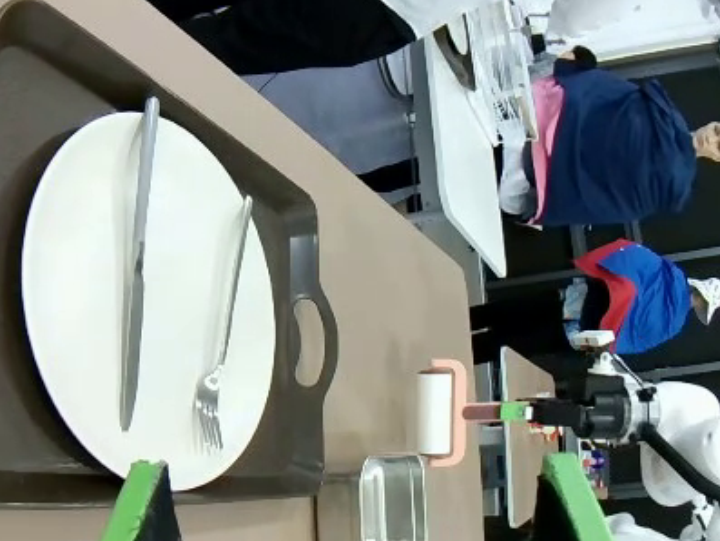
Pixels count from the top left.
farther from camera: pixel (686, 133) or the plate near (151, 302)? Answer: pixel (686, 133)
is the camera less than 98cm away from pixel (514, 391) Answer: nope
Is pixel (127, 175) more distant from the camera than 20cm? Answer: yep
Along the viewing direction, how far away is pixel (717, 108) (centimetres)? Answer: 476.2cm
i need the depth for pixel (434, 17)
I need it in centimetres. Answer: 119.2cm
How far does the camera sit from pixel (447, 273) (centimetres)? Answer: 116.5cm
